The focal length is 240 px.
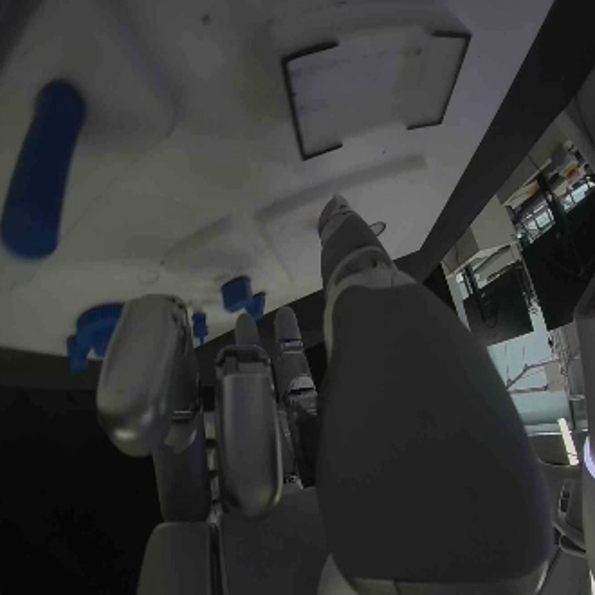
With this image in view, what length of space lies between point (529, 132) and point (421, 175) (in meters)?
0.112

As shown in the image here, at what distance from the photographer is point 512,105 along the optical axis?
0.103 metres

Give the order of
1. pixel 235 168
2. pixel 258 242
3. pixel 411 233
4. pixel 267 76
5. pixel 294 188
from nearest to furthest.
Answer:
pixel 267 76, pixel 235 168, pixel 294 188, pixel 258 242, pixel 411 233

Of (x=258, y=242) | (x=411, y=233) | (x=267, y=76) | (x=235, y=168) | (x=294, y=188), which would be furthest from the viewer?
(x=411, y=233)

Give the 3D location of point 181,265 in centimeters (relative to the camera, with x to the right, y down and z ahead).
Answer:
(-8.0, -1.9, 16.0)

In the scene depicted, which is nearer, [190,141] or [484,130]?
[190,141]

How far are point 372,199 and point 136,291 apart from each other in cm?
17.6

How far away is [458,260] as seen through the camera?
4.089 ft

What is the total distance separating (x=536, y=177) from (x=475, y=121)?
1.035 m

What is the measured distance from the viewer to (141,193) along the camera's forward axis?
0.101 metres

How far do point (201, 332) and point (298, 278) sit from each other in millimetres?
102

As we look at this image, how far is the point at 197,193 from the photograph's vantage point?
0.384 feet

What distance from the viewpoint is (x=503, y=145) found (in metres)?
0.138

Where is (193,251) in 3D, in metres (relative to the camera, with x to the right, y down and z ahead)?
(-0.067, -0.025, 0.152)

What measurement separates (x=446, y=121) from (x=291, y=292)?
0.200 meters

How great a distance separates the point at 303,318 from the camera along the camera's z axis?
0.384 meters

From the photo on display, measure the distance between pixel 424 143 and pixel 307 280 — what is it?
0.159 m

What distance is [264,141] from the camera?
4.19 inches

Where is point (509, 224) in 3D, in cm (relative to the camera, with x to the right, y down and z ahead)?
(135.9, -44.9, 118.4)

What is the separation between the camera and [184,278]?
0.570 feet

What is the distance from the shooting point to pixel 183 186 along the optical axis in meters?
0.109

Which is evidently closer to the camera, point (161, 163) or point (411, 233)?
point (161, 163)

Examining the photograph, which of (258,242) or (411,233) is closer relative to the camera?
(258,242)
